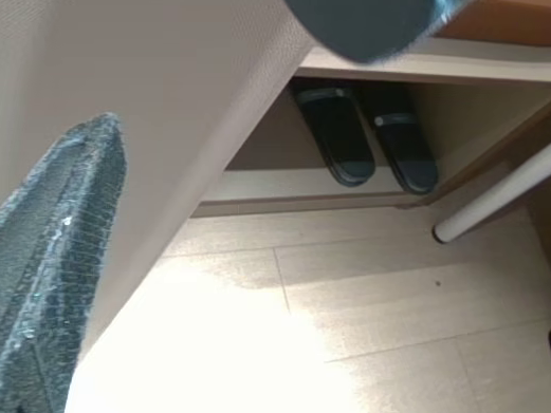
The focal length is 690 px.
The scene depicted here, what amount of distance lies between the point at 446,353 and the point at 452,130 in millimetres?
389

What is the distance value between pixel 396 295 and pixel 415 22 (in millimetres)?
1103

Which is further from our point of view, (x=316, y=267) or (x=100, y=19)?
(x=316, y=267)

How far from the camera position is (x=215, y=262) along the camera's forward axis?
1078mm

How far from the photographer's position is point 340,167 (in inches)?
45.25

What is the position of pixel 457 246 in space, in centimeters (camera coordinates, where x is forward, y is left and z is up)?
(130.5, -34.8, -7.7)

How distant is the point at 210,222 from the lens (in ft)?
3.618

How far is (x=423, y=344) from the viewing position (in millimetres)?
1184

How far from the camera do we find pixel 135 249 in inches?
20.70

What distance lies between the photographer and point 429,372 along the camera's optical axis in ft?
3.836

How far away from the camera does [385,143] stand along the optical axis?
1.212 metres

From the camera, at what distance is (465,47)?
0.876 metres

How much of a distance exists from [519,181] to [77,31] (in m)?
0.925

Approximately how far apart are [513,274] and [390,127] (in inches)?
15.66

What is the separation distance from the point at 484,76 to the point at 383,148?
1.182 feet

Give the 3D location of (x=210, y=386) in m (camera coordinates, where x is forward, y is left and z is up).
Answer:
(1.002, 0.091, -0.256)

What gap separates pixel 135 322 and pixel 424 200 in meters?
0.582

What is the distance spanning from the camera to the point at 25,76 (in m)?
0.320

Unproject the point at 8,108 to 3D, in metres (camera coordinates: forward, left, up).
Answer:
(0.340, 0.132, 0.049)
